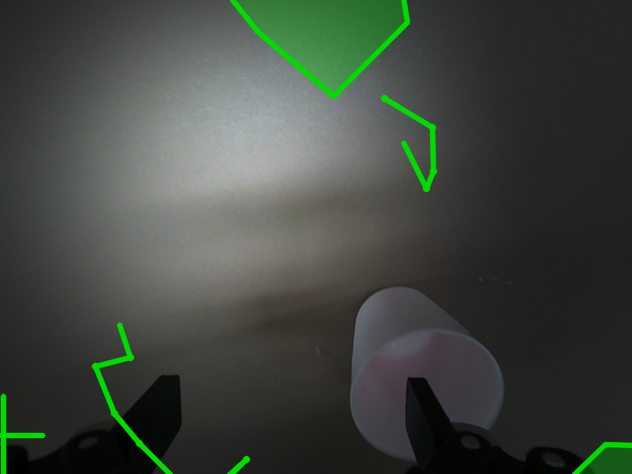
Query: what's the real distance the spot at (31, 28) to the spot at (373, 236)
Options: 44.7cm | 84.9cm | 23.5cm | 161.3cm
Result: 23.5cm
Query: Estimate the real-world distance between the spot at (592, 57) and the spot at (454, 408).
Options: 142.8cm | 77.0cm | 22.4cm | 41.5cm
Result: 22.4cm
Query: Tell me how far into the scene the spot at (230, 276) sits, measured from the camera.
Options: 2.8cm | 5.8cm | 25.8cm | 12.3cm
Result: 25.8cm
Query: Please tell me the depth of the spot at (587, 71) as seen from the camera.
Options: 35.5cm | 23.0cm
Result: 23.0cm
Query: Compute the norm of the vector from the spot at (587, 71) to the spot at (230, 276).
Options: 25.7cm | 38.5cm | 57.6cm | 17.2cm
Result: 25.7cm
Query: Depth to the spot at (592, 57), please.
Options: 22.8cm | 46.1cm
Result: 22.8cm
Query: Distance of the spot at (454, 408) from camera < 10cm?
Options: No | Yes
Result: No
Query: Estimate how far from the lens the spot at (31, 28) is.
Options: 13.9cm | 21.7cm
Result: 21.7cm
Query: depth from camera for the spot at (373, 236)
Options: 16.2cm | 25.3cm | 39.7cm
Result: 25.3cm
